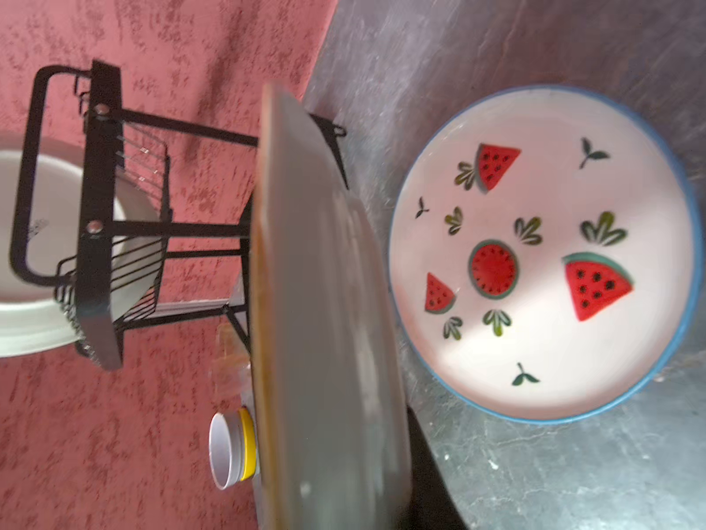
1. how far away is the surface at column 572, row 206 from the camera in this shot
17.0 cm.
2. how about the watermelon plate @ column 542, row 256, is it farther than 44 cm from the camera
Nope.
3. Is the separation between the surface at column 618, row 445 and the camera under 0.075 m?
Nope.
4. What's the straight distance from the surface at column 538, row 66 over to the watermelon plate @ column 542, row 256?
12.0 cm.
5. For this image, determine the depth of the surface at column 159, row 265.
31.8 cm.
